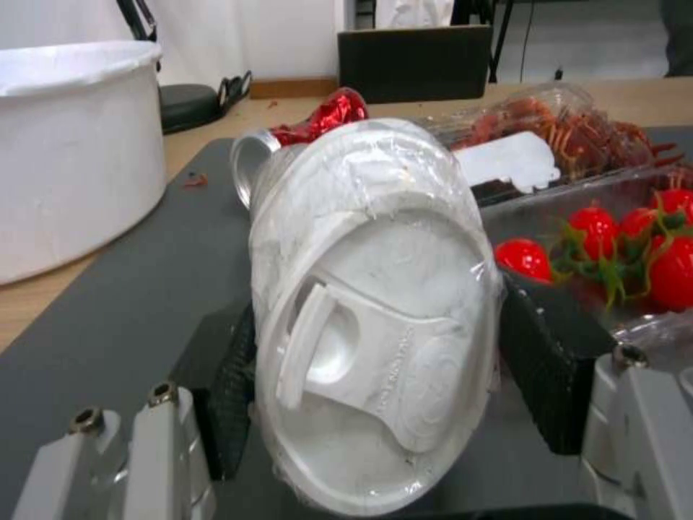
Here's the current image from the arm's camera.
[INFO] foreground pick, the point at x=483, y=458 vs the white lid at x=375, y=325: the white lid at x=375, y=325
